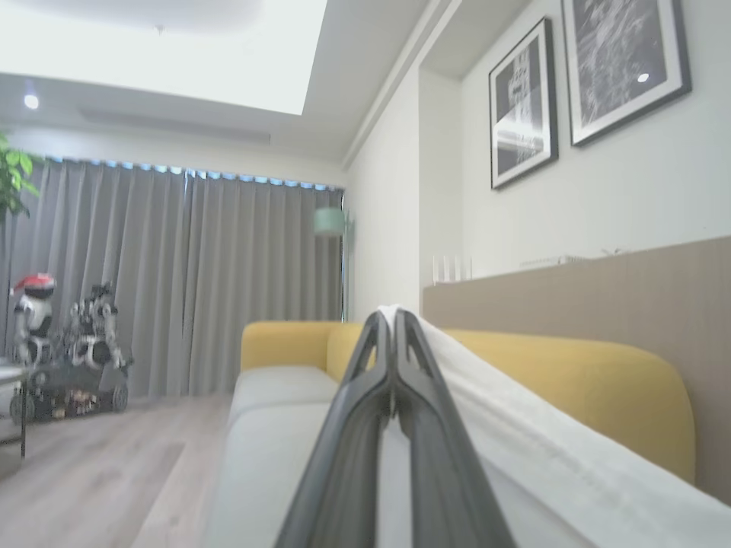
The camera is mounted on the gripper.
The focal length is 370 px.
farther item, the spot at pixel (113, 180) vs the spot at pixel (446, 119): The spot at pixel (113, 180).
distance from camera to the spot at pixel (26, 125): 3.3 m.
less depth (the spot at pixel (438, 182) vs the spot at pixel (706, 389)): The spot at pixel (706, 389).
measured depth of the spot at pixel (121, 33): 2.4 m.
